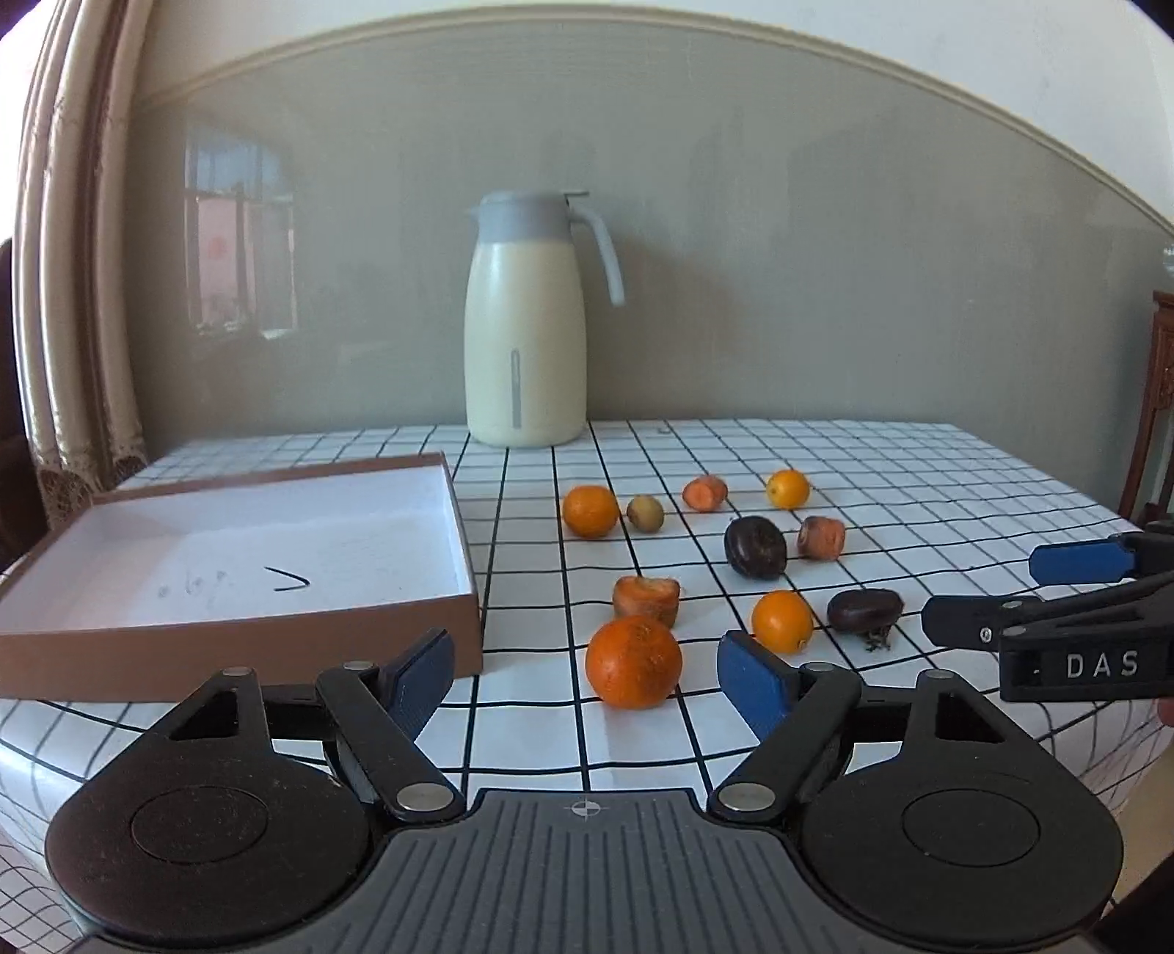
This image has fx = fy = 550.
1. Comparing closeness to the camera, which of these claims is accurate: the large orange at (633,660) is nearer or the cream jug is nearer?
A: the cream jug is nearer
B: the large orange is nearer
B: the large orange is nearer
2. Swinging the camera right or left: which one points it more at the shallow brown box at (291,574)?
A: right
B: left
B: left
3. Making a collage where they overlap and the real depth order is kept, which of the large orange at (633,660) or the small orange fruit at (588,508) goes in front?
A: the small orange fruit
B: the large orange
B: the large orange
